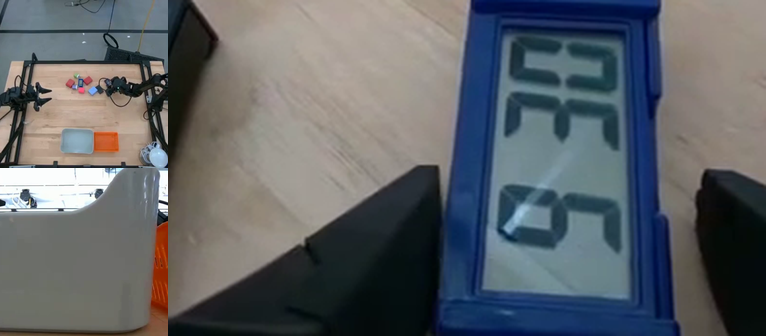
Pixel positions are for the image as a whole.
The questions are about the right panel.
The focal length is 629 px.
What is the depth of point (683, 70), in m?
0.114
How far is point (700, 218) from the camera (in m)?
0.102
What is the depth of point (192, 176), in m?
0.106
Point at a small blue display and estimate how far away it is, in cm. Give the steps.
Pixel: (564, 162)
Edges: (453, 158), (655, 172)
Apparent size = √((655 - 453)² + (172 - 158)²) = 202 px
True size ≈ 2.8 cm
Depth = focal length · true size / apparent size = 629 · 2.8 / 202 = 8.7 cm
